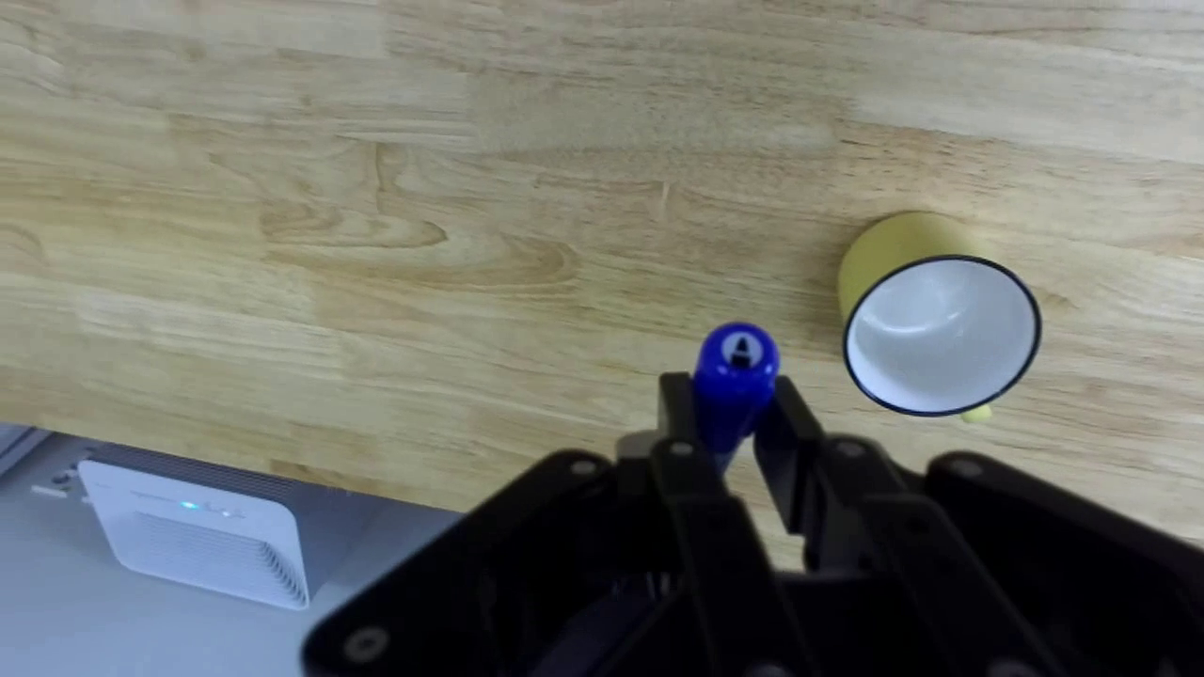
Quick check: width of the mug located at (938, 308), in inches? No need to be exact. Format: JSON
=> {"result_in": 4}
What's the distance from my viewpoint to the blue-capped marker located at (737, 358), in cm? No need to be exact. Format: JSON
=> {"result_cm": 15}
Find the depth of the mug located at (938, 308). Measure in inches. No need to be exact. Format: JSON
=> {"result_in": 17}
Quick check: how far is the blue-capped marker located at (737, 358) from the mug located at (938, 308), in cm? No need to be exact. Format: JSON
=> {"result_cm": 32}
